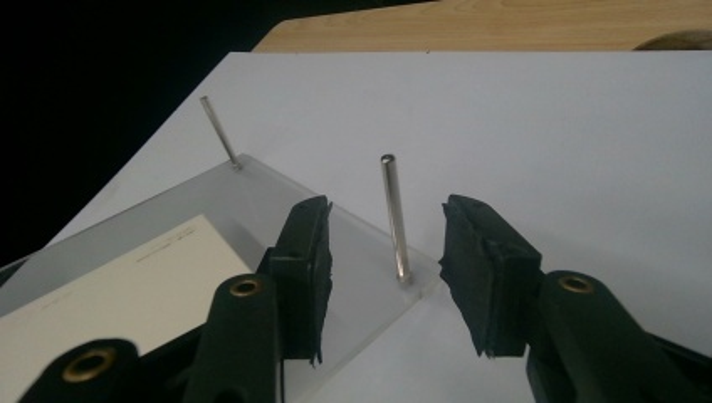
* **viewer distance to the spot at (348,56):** 36 centimetres
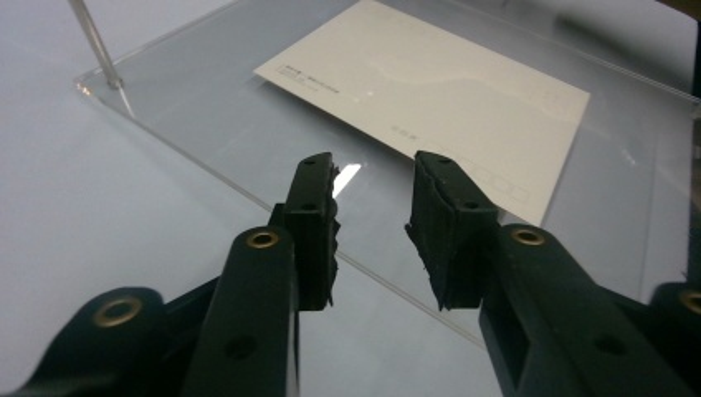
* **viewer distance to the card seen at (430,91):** 26 centimetres
